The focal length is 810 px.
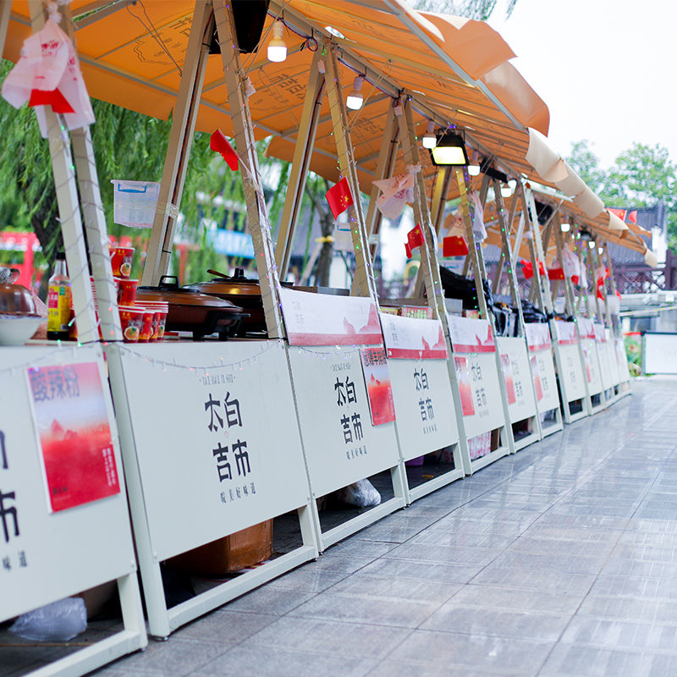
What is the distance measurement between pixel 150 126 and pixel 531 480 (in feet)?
21.1

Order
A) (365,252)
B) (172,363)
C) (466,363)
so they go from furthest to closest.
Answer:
(466,363)
(365,252)
(172,363)

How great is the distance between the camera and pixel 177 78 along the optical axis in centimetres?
640

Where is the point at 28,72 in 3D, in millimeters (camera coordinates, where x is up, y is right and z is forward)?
(909, -1059, 2770)

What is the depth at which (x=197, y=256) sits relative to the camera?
12.8 m

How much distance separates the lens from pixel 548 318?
10648 millimetres

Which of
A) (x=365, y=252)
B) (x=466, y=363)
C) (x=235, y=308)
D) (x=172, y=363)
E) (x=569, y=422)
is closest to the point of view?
(x=172, y=363)

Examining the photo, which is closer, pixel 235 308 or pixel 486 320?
pixel 235 308

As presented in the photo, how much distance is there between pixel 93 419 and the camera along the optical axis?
2.82 metres

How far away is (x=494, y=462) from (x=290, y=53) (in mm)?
3962

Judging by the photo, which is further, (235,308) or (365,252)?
(365,252)

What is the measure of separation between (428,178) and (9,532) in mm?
9308

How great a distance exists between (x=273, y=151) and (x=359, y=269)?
126 inches

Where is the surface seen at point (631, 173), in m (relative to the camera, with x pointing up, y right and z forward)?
(10.17, 18.02, 49.84)

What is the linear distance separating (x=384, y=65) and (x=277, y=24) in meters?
1.55

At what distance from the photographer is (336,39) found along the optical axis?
5.72 metres

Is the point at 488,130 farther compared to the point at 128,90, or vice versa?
the point at 488,130

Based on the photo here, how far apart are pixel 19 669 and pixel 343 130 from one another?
4078mm

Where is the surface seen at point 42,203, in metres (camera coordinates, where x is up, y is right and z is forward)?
(1.66, -3.63, 9.95)

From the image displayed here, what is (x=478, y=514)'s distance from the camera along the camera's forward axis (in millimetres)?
5195

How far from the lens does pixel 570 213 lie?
14211mm

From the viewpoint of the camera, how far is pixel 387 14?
169 inches

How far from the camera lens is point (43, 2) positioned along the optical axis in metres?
2.95
